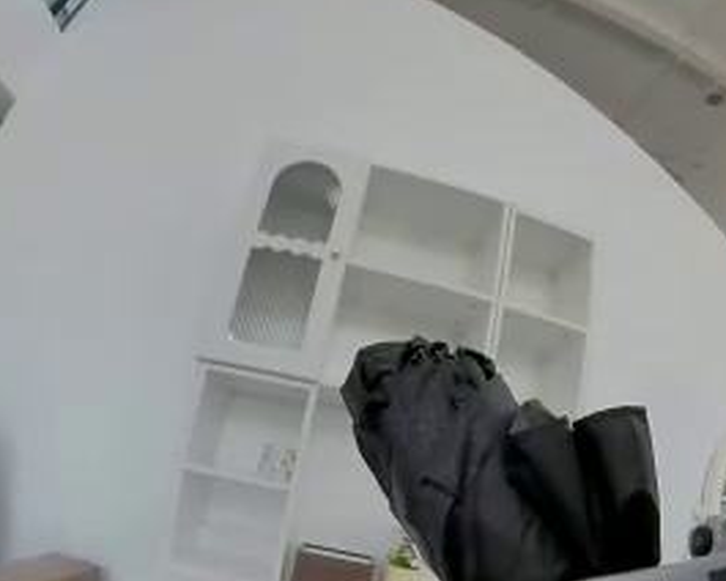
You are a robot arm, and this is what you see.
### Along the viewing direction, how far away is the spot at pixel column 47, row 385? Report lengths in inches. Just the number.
44.5

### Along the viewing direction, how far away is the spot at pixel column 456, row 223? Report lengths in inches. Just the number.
53.8

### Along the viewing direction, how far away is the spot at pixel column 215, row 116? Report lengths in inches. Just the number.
62.4

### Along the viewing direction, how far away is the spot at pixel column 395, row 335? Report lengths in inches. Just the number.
49.9

